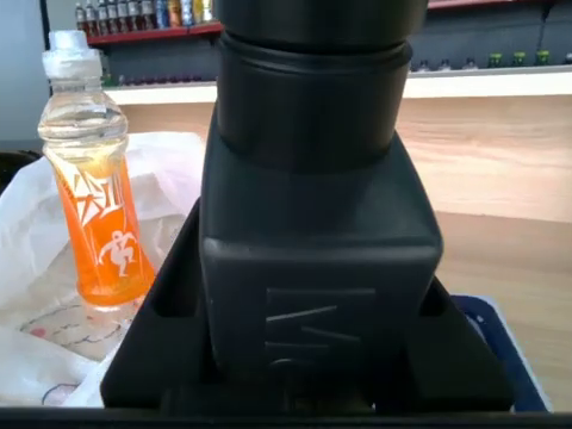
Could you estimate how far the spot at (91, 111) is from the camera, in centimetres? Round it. 27 centimetres
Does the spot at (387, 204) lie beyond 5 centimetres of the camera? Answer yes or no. yes
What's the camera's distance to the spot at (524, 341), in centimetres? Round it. 31 centimetres
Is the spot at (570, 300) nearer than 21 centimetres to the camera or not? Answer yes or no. no
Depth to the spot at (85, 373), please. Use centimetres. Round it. 26 centimetres
